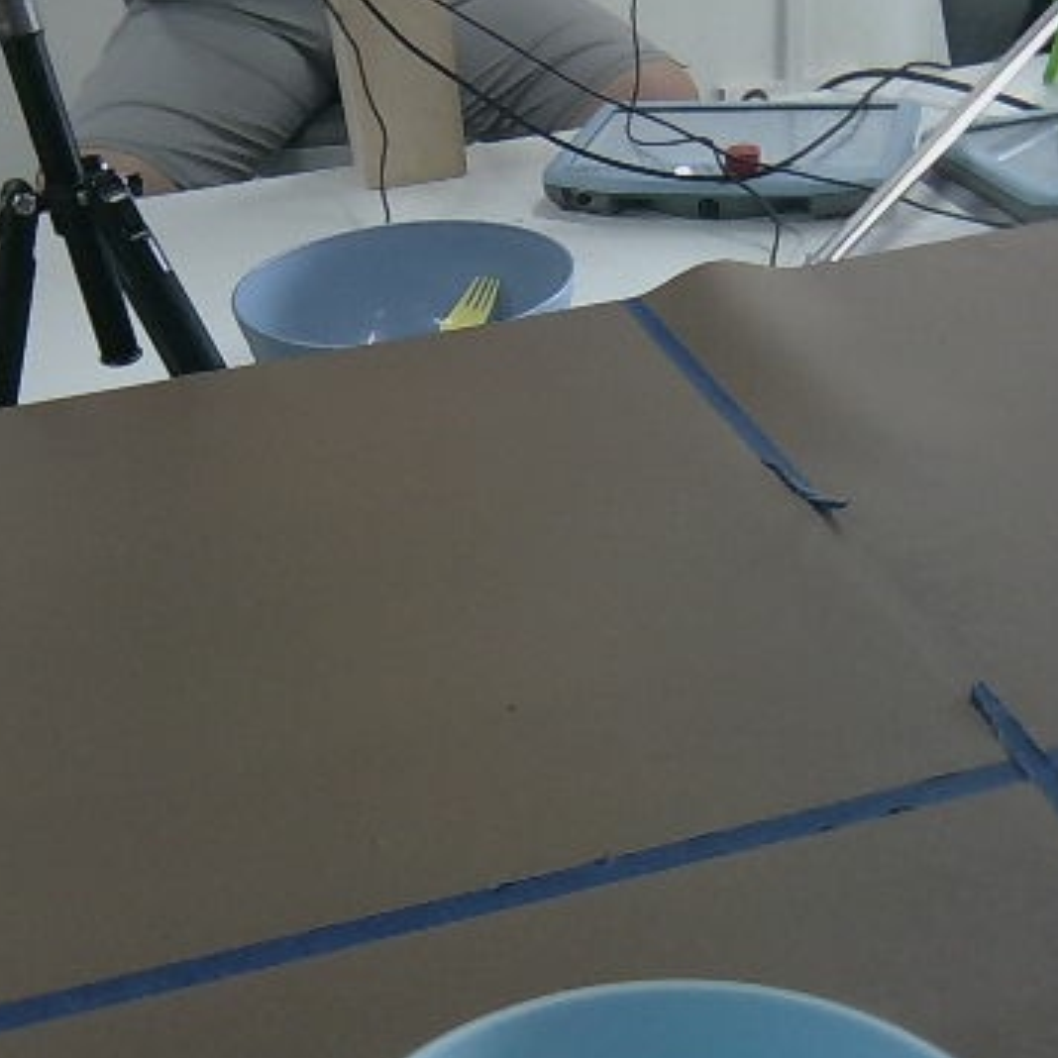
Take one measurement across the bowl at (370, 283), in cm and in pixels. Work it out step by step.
Real size ~ 19.3 cm
Edge pixels: (236, 309), (567, 250)
Size in pixels = sqrt((567 - 236)**2 + (309 - 250)**2) = 336 px
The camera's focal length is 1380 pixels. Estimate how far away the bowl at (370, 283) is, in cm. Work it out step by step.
Depth = focal length * real size / size in pixels = 1380 * 19.3 / 336 = 79.3 cm
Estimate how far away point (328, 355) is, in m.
0.69
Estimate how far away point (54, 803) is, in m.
0.43
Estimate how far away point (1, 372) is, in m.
0.70
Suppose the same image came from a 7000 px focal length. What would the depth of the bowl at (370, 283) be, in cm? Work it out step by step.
Depth = focal length * real size / size in pixels = 7000 * 19.3 / 336 = 402.1 cm
